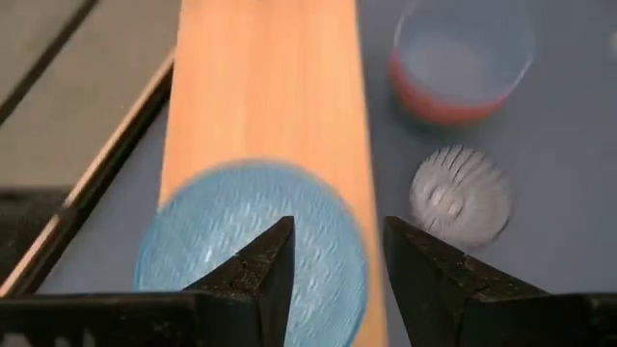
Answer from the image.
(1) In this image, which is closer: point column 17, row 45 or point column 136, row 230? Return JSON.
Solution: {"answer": "point column 136, row 230"}
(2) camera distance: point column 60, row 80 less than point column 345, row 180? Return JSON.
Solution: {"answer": false}
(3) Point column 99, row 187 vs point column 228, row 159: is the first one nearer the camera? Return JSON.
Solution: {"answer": false}
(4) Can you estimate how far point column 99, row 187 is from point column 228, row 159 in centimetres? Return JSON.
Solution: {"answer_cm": 28.6}
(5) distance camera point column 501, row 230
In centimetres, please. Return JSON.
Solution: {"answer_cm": 41.9}
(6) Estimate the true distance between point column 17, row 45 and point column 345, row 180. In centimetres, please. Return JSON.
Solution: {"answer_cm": 221.4}
